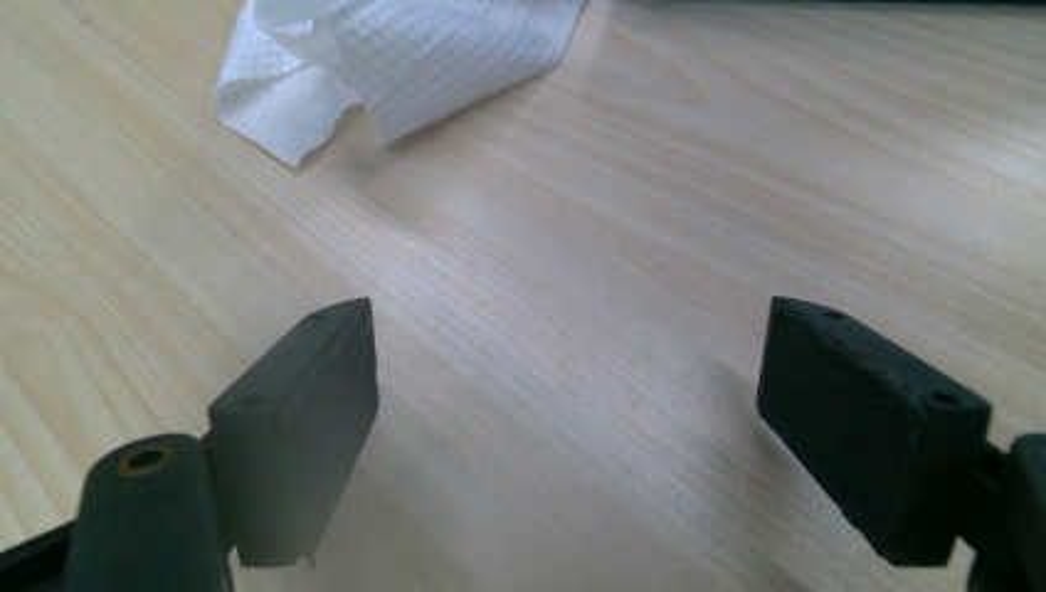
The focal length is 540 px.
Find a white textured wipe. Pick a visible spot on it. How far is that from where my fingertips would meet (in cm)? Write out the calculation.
Where the fingertips would meet: at (564, 326), depth ≈ 11.2 cm
White textured wipe: at (408, 57), depth ≈ 13.3 cm
Ahead = object depth − fingertip depth = 13.3 − 11.2 = 2.1 cm
Right of the fingertips ≈ -3.7 cm
Down from the fingertips ≈ -6.6 cm
Straight-line distance = √(ahead² + right² + down²) = √(2.1² + (-3.7)² + (-6.6)²) = 7.9 cm
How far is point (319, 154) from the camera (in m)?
0.156
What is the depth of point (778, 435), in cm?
10.1
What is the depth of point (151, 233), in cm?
14.7
